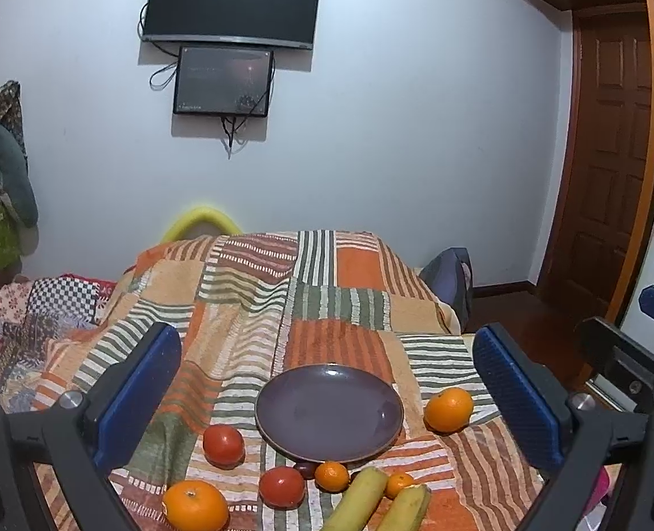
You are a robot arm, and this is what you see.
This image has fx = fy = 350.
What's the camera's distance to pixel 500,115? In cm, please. 167.8 cm.
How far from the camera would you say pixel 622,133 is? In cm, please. The camera is 136.6 cm from pixel 622,133.
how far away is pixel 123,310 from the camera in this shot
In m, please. 0.561 m from the camera.
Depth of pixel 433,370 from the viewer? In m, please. 0.541 m from the camera.
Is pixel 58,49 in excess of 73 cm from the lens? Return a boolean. True
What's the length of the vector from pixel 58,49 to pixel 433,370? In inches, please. I get 70.9 in.
